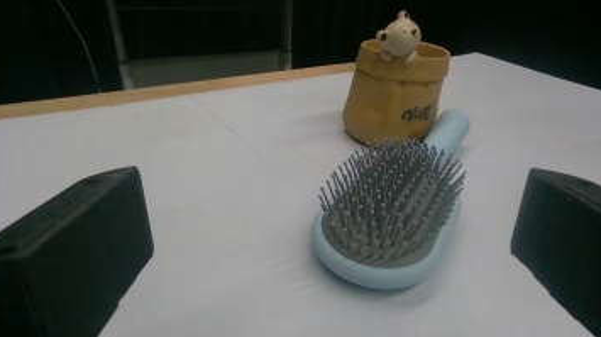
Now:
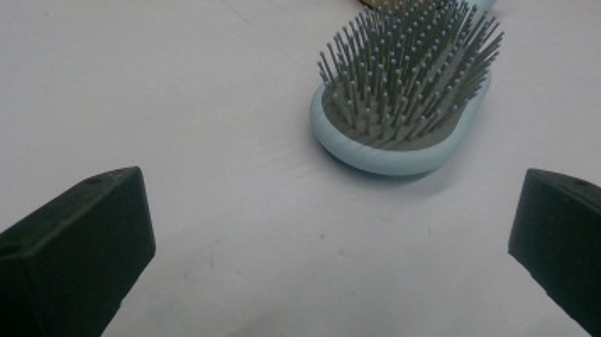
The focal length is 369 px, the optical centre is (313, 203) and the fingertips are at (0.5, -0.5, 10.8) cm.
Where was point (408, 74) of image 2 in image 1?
[391, 206]
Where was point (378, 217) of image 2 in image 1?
[370, 326]
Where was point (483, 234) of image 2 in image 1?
out of view
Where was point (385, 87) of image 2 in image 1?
[373, 217]
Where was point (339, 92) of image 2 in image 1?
[336, 219]
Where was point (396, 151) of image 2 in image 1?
[384, 268]
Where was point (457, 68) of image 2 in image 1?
[430, 202]
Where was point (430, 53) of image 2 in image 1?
[408, 190]
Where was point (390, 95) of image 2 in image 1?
[377, 223]
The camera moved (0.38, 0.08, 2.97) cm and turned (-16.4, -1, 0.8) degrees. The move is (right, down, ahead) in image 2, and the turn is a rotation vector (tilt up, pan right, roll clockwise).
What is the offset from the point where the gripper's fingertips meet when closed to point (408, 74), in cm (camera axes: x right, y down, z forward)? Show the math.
Match in image 1: (391, 206)
Lens distortion: small
With the camera's turn undone = (391, 206) rotated by (16.4, 1, -0.8) degrees = (400, 96)
Parallax in y = 96 - 74 = 22 px
Pixels from centre = 96 - 203 = -107 px
Depth = (focal length · move down - pixels from centre · move ahead) / parallax = (369 · 0.08 - (-107) · 2.97) / 22 = (29.52 - (-317.79)) / 22 = 347.31 / 22 = 15.8 cm
Right of the camera = (x - centre x) · depth / focal length = (408 - 313) · 15.8 / 369 = 4.1 cm
Down from the camera = (y - centre y) · depth / focal length = (74 - 203) · 15.8 / 369 = -5.5 cm
Offset = (right, down, depth) - fingertips = (4.1, -5.5, 15.8) - (0.5, -0.5, 10.8) = (3.6, -5.0, 5.0) cm
If I closed now, would that point be between the fingertips? no
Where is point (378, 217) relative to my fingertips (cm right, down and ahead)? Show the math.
Match in image 1: (370, 326)
Lens distortion: small
With the camera's turn undone = (370, 326) rotated by (16.4, 1, -0.8) degrees = (375, 215)
Parallax in x = 375 - 378 = -3 px, too small to triangulate
Depth ≈ 14.9 cm
Right of the camera = (x - centre x) · depth / focal length = (378 - 313) · 14.9 / 369 = 2.6 cm
Down from the camera = (y - centre y) · depth / focal length = (217 - 203) · 14.9 / 369 = 0.6 cm
Offset = (right, down, depth) - fingertips = (2.6, 0.6, 14.9) - (0.5, -0.5, 10.8) = (2.1, 1.1, 4.1) cm
If I closed now, would that point be between the fingertips? no
